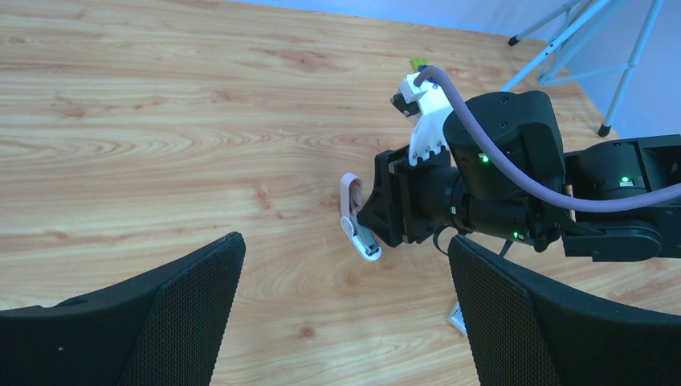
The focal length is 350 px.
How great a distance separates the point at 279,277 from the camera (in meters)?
0.391

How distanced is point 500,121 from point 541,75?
2.087ft

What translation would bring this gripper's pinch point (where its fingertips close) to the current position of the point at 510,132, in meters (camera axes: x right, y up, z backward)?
(0.104, 0.059, -0.068)

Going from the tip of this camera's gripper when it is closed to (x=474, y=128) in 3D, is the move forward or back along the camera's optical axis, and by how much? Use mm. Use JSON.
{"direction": "forward", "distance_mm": 60}

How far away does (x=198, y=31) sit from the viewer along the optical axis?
1.839 feet

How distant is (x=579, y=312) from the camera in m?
0.067

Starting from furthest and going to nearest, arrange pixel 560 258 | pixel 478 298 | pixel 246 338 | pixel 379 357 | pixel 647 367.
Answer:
1. pixel 560 258
2. pixel 379 357
3. pixel 246 338
4. pixel 478 298
5. pixel 647 367

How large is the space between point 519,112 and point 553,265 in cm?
38.1

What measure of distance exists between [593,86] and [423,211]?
78.2 cm

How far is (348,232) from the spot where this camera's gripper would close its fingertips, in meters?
0.288

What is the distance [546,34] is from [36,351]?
3.677 ft

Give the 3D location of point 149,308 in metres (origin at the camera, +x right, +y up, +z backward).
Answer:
(-0.045, -0.026, -0.079)

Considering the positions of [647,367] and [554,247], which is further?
[554,247]

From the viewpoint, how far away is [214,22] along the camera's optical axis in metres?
0.584

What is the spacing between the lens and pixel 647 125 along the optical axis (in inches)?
29.16

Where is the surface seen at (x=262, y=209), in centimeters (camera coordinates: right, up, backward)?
(-10.4, -1.6, -42.8)

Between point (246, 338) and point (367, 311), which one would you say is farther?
point (367, 311)

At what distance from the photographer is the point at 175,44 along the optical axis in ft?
1.745

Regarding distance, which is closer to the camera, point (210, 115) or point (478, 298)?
point (478, 298)

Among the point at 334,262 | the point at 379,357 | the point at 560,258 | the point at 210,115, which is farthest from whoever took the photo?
the point at 560,258

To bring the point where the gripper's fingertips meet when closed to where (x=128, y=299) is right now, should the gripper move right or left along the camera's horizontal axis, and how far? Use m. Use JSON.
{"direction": "left", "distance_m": 0.047}

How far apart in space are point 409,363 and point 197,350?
1.075 feet

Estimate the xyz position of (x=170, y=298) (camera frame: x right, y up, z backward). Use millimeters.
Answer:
(-45, -26, -89)

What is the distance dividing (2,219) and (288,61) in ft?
1.401

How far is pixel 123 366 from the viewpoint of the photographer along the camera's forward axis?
0.070 meters

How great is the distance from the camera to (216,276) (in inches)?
4.66

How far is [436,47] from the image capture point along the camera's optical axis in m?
0.741
